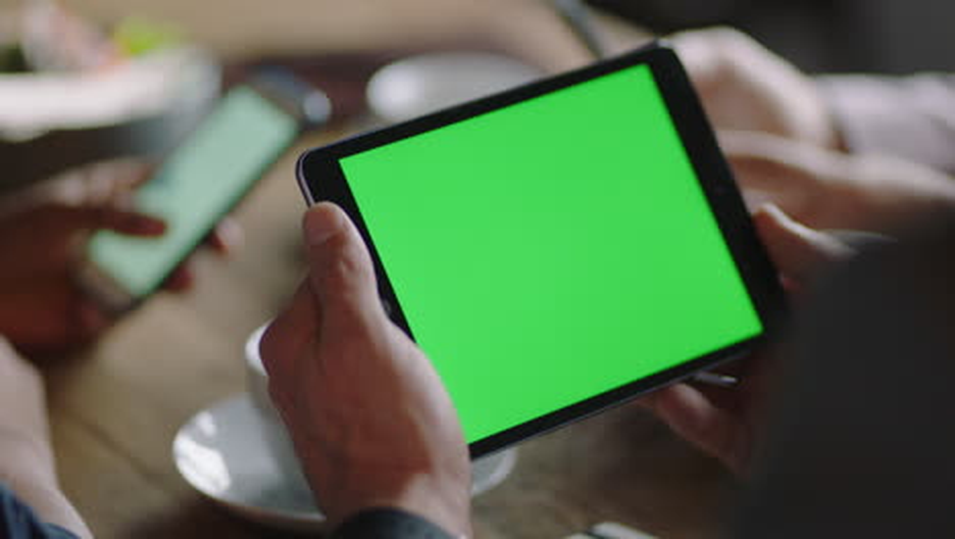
the white saucer at pixel (256, 476) actual length	13.6 centimeters.
the white saucer at pixel (256, 476) depth	71.1 centimeters.
